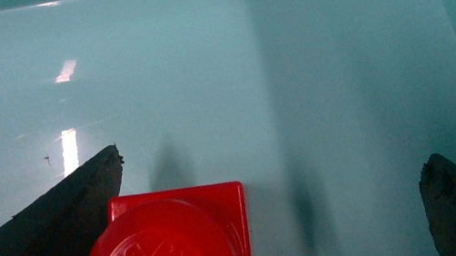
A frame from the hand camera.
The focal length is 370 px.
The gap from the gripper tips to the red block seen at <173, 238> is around 4.2 cm.
